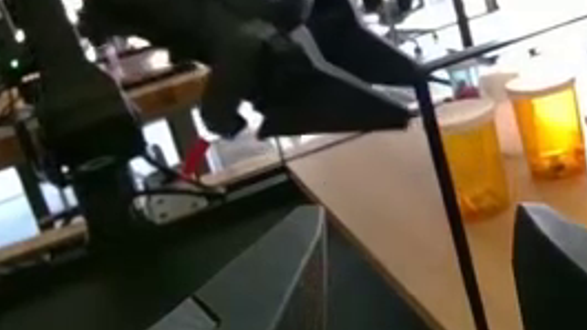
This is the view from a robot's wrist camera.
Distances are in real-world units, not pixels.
The point at column 375, row 280 lies at a distance from the point at column 490, row 156 of about 13.6 cm.
Depth-wise, of the point at column 375, row 280 and the point at column 581, row 286, the nearer is the point at column 581, row 286.
From the lens, the point at column 490, row 156 is about 45.3 cm away.
The point at column 444, row 258 sits 41.7 cm from the camera.
From where the picture was taken, the point at column 105, row 220 is about 67.9 cm away.
Between the point at column 384, row 242 and the point at column 357, row 275, the one more in the foreground is the point at column 384, row 242.
Between the point at column 105, row 220 and the point at column 384, row 242, the distance is 31.5 cm.
